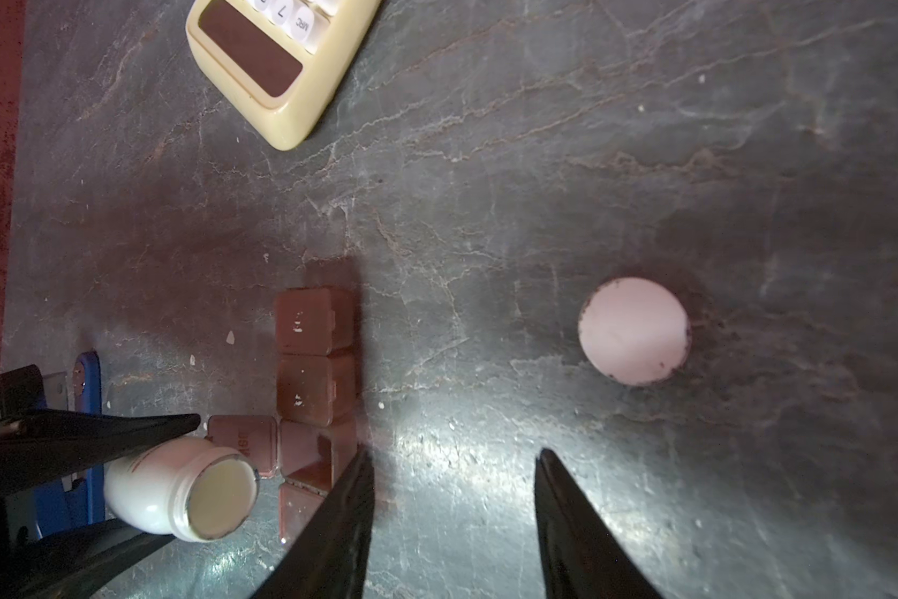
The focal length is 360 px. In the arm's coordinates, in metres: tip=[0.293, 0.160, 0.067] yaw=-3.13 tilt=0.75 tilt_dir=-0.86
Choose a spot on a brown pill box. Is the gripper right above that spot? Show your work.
Brown pill box: at (313, 312)
Going straight down, the gripper lands at: (517, 415)
Offset right in the picture ≈ -0.087 m
Offset up in the picture ≈ 0.038 m
Picture right, in the arm's axes = (cos(yaw), sin(yaw)) = (cos(-3.13), sin(-3.13)) = (-1.000, -0.012)
Picture up, in the arm's axes = (-sin(yaw), cos(yaw)) = (0.012, -1.000)
Move = offset right * picture right + offset up * picture up = -0.087 * (-1.000, -0.012) + 0.038 * (0.012, -1.000) = (0.087, -0.037) m
Target = tip + move = (0.293, 0.160) + (0.087, -0.037) = (0.380, 0.123) m
Length of the move = sqrt(0.087^2 + (-0.037)^2) = 0.095 m
Lined up (within 0.02 m)? 0.095 >= 0.02, so no
